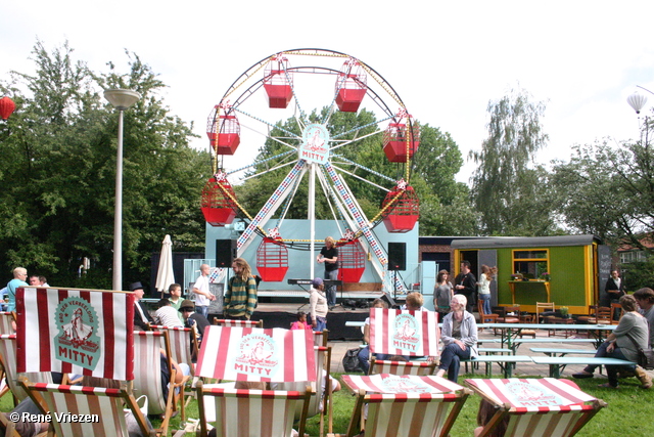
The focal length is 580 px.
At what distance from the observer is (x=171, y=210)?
79.7ft

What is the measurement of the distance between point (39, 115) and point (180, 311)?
15066 mm

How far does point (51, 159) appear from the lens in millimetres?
19594

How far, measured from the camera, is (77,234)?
69.7 feet

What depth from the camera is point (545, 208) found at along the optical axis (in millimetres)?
26125

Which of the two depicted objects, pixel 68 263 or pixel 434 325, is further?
pixel 68 263

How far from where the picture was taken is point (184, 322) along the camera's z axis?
6789mm

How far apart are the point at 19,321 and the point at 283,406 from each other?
1575mm

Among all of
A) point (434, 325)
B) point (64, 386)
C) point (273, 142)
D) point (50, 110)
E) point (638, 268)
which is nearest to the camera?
point (64, 386)

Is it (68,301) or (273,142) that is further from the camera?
(273,142)

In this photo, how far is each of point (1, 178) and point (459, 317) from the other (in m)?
16.8

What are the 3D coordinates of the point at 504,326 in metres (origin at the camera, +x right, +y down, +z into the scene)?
(2.53, 1.55, 8.25)

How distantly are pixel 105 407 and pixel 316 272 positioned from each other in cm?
1516

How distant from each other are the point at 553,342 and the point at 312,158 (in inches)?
387

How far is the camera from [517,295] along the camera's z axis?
1584 cm

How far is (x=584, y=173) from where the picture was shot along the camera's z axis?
24906 mm

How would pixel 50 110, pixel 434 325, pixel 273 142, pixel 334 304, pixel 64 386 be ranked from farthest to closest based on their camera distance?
1. pixel 273 142
2. pixel 50 110
3. pixel 334 304
4. pixel 434 325
5. pixel 64 386

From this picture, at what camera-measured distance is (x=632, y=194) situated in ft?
74.7

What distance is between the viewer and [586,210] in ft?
76.5

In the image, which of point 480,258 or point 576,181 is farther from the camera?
point 576,181

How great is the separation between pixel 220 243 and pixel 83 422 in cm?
1057

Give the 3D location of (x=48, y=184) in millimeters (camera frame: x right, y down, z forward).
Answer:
(-9284, -1124, 19266)

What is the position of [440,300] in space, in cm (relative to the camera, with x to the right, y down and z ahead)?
(220, 158, 1116)
